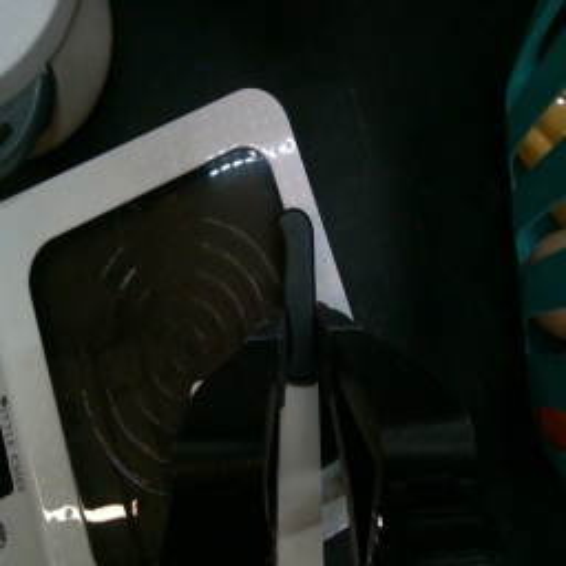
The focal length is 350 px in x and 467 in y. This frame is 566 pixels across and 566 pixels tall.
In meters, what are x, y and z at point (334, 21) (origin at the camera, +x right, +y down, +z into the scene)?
(0.031, -0.115, 0.201)

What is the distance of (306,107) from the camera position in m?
0.190

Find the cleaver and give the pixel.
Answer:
(288, 255)

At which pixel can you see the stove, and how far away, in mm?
(239, 131), 167 mm

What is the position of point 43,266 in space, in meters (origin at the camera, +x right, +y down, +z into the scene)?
(-0.111, -0.006, 0.159)

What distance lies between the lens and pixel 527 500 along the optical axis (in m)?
0.161

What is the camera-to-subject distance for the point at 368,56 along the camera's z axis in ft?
0.649

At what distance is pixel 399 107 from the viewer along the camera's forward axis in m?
0.193

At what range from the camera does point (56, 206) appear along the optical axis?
0.156m

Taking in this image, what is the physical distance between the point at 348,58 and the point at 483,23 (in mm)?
84

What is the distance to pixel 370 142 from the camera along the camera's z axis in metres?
0.189

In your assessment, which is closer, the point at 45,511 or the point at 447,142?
the point at 45,511

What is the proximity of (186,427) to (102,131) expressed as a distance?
6.18 inches

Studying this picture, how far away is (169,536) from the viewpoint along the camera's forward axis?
66 mm

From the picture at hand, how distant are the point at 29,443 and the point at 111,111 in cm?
12.7

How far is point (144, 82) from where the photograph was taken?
0.620 ft

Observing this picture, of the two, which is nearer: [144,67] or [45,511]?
[45,511]

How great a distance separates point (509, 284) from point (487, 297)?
13 millimetres

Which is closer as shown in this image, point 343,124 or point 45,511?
point 45,511
